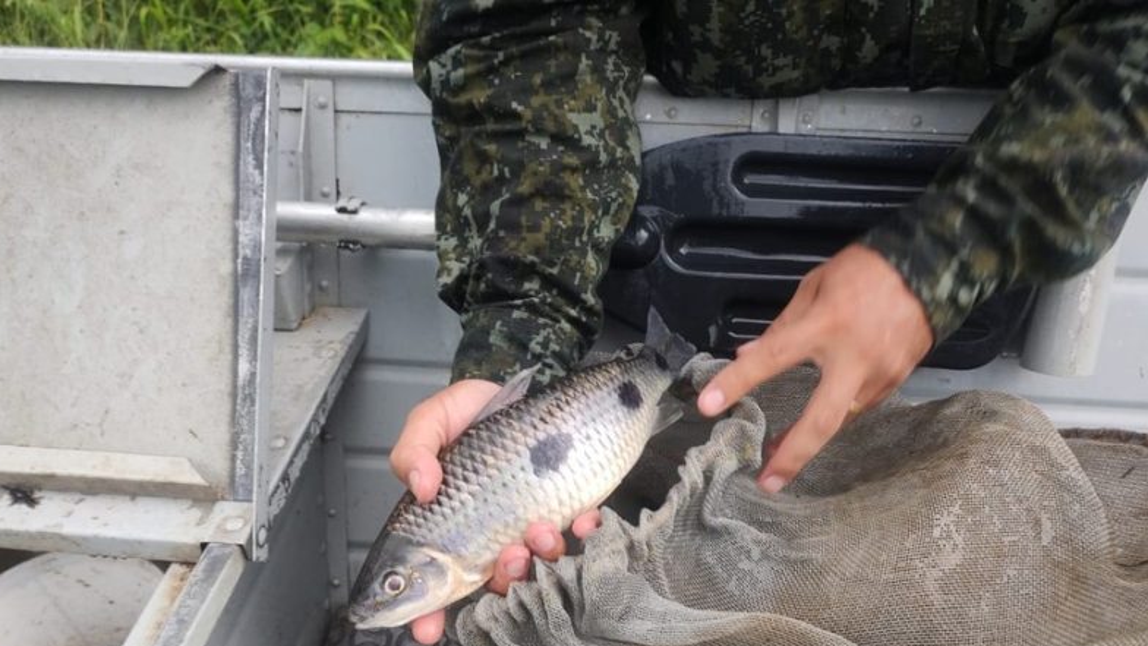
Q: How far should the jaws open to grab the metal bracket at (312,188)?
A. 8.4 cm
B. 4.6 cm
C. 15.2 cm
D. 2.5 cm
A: B
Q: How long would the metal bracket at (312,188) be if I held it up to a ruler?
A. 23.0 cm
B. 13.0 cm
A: A
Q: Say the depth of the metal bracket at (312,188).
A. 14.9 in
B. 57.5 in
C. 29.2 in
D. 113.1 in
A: B
